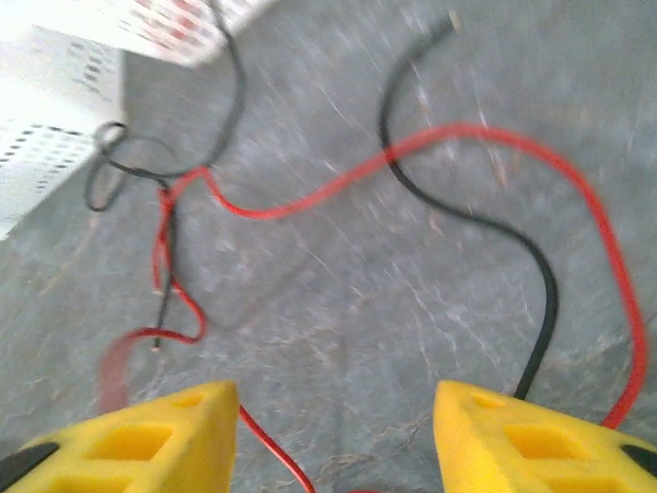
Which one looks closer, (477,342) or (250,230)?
(477,342)

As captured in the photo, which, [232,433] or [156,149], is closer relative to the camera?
[232,433]

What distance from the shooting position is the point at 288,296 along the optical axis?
20.4cm

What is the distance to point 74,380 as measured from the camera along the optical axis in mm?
313

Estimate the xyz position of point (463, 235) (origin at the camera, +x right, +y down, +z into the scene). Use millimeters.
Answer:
(52, -4, 157)

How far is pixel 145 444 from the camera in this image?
72 millimetres

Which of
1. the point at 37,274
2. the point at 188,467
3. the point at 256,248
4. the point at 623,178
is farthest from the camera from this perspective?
the point at 37,274

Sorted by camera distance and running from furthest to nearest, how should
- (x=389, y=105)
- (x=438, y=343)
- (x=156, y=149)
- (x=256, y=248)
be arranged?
(x=156, y=149) → (x=256, y=248) → (x=389, y=105) → (x=438, y=343)

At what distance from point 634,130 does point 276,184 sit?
15.8 cm

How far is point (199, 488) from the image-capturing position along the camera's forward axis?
70mm

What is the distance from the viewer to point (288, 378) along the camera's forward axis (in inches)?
7.63

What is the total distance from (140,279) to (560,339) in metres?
0.256

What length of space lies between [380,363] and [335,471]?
0.049m

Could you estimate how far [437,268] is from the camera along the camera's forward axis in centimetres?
16.1

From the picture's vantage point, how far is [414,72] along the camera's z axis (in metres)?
0.186

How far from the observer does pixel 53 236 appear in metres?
0.392

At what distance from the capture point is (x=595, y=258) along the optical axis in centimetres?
13.0

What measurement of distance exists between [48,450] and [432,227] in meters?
0.138

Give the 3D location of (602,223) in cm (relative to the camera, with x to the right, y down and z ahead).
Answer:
(8.8, -0.7, 13.1)

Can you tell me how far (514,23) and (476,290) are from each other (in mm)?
107

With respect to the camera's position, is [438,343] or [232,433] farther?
[438,343]

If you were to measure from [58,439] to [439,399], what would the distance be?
0.071 meters

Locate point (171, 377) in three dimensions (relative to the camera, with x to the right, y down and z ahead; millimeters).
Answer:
(-92, 77, 245)
